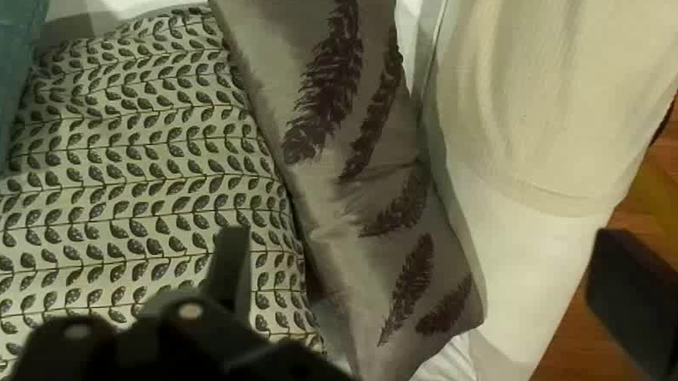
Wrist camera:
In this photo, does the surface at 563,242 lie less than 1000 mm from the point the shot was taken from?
Yes

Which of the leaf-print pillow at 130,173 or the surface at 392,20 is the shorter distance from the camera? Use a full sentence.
Between the leaf-print pillow at 130,173 and the surface at 392,20, the one closer to the camera is the leaf-print pillow at 130,173.

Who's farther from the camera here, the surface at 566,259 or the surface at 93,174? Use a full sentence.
Of the surface at 566,259 and the surface at 93,174, the camera is farther from the surface at 566,259.

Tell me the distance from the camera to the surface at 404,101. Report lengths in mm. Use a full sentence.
The surface at 404,101 is at a depth of 782 mm.

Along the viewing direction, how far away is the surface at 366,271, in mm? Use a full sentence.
The depth of the surface at 366,271 is 697 mm.

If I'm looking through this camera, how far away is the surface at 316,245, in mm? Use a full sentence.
The estimated depth of the surface at 316,245 from the camera is 704 mm.

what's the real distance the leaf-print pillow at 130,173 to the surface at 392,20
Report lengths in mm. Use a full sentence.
Between the leaf-print pillow at 130,173 and the surface at 392,20, the distance is 367 mm.

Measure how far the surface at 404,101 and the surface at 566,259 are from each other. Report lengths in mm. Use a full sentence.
A string stretched from the surface at 404,101 to the surface at 566,259 would measure 292 mm.

